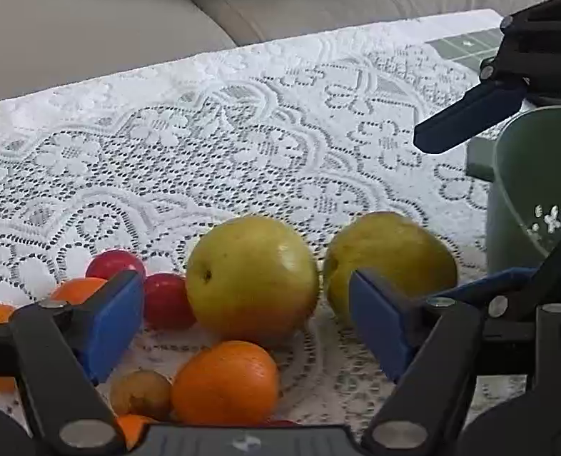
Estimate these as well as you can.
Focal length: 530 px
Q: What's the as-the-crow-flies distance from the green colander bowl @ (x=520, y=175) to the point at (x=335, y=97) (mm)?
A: They're about 198 mm apart.
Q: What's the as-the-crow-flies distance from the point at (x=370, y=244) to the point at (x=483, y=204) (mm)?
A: They're about 159 mm apart.
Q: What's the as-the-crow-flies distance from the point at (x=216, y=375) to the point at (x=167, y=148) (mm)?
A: They're about 223 mm apart.
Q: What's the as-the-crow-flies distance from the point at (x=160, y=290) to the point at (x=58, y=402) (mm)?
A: They're about 193 mm apart.
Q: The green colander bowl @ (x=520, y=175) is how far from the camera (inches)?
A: Around 12.5 in.
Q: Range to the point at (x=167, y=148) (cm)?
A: Close to 38.9 cm.
